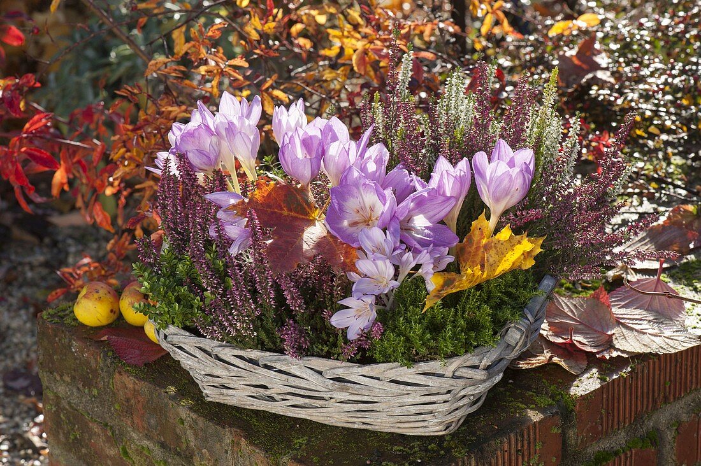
**I'd like the real length of the orange autumn leaf near (294, 228), please. Roughly is fine. Tell me briefly.**
Probably 114 mm.

**What would the woven basket rim near (447, 361) measure tip to tip? Roughly is fine. Tell me briefly.**
I'd put the woven basket rim near (447, 361) at 358 mm.

